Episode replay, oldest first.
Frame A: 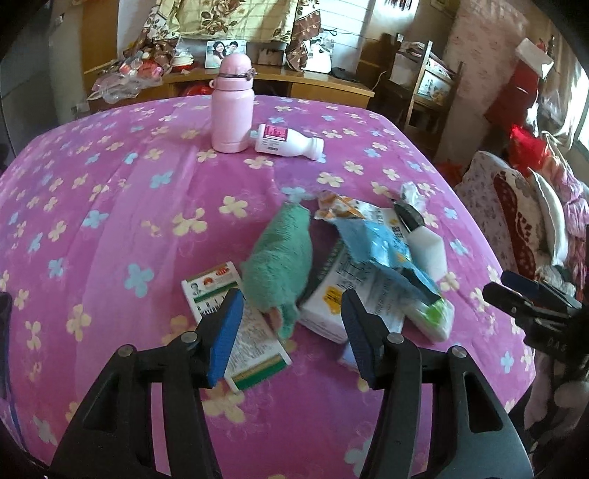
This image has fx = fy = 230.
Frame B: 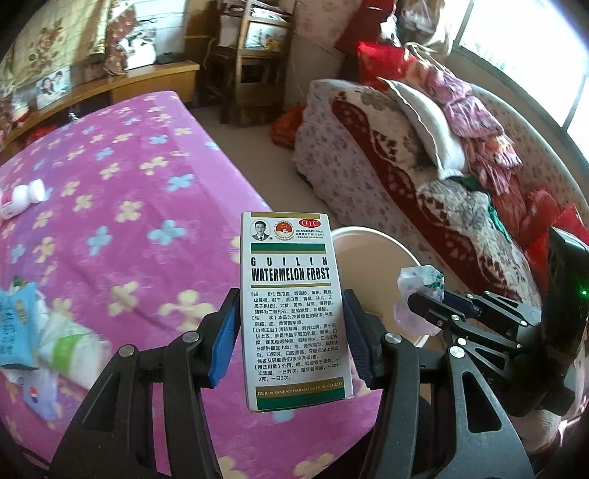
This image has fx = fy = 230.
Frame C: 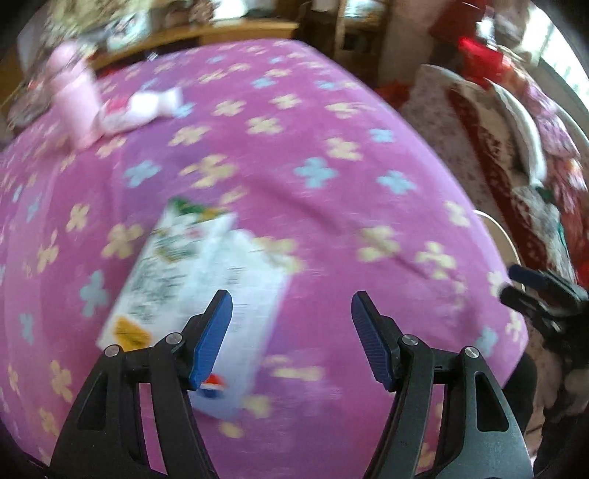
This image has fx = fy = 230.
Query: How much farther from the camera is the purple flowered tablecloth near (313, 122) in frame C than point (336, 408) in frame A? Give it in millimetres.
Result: 111 millimeters
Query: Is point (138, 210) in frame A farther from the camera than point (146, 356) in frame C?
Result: Yes
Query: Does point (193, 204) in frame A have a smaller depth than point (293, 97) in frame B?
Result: Yes
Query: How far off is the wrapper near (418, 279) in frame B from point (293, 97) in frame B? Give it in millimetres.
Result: 1532 millimeters
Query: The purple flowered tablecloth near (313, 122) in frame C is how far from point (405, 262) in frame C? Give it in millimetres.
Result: 203 millimeters
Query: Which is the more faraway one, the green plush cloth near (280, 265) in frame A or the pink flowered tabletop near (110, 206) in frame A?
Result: The pink flowered tabletop
